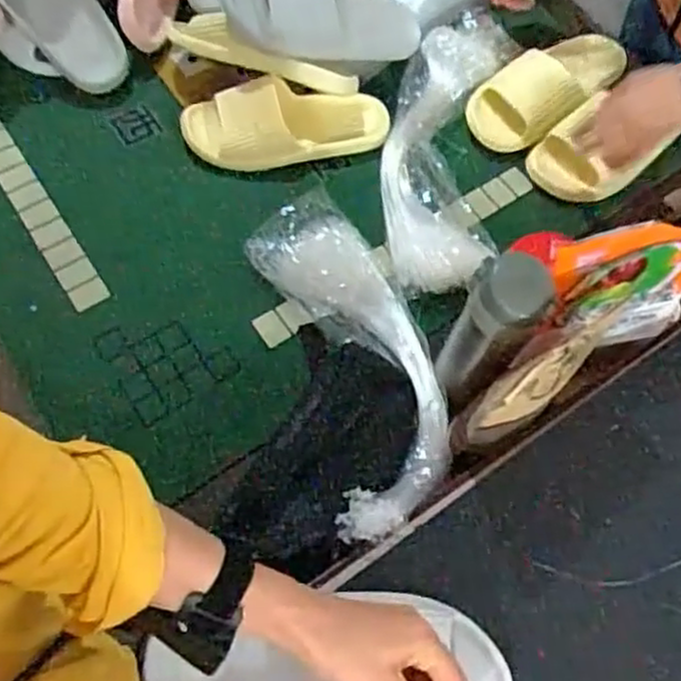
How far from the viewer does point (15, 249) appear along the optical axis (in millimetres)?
819

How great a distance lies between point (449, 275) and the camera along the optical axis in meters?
0.830

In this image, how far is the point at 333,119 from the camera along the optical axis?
0.886 metres

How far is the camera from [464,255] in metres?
0.822

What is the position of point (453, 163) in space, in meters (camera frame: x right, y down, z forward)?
(0.143, -0.226, 0.920)

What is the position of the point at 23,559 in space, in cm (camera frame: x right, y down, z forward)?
(-16.4, 11.3, 38.1)

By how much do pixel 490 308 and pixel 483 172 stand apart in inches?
14.42

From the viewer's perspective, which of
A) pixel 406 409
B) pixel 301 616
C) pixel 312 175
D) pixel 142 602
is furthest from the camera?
pixel 312 175

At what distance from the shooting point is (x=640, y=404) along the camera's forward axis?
0.707 m

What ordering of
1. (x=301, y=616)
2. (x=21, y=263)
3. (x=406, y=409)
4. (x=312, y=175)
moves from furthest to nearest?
(x=312, y=175) > (x=21, y=263) > (x=406, y=409) > (x=301, y=616)

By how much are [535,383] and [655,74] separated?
1.424ft

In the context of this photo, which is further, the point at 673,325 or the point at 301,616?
the point at 673,325

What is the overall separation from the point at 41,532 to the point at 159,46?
0.738 meters

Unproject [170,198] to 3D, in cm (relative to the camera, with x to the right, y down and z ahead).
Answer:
(-20.7, -17.4, 87.3)

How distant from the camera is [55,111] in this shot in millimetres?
860

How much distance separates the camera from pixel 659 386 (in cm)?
71.0

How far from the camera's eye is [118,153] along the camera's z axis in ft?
2.872

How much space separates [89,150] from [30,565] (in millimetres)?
609

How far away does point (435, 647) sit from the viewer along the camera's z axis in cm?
48.4

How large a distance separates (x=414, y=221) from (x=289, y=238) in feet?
0.479

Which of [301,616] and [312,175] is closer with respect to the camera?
[301,616]

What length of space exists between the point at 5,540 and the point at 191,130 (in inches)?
24.24

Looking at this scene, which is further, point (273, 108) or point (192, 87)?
point (192, 87)
